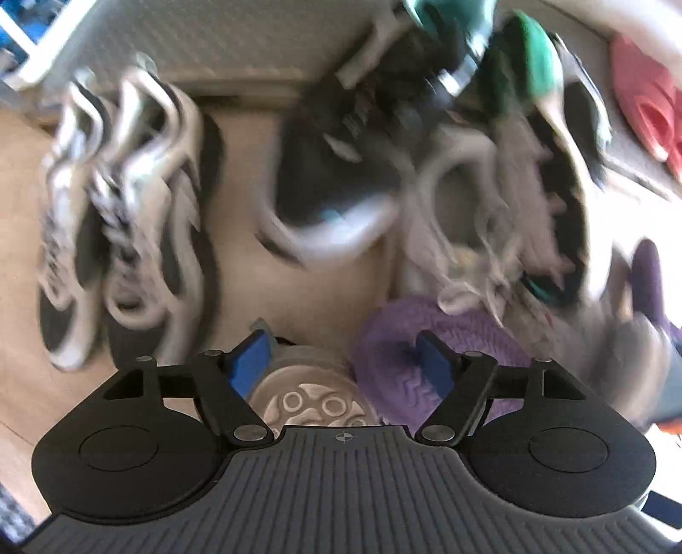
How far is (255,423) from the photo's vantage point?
6.6 centimetres

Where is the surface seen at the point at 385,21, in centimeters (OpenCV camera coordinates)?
(2.4, -16.0, 15.7)

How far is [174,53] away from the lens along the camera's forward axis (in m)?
0.219

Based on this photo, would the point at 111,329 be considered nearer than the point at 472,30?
No

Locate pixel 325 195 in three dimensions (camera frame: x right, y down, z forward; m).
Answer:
(-0.012, -0.042, 0.173)

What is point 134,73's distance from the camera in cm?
16.2

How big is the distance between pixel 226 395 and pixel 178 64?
0.294 meters

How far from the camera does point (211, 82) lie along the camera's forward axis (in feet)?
0.745

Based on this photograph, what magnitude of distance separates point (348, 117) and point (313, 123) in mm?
20

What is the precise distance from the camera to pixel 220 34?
0.739 ft

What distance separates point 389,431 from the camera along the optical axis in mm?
63

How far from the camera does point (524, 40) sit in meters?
0.170

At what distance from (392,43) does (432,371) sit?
181 millimetres

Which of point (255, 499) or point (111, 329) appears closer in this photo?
point (255, 499)

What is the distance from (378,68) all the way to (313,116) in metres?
0.049

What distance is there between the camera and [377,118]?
17.2cm

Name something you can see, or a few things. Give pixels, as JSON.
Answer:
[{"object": "upturned grey sneaker", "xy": [307, 396]}, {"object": "purple slipper", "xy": [389, 362]}]

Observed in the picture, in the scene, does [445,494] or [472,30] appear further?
[472,30]
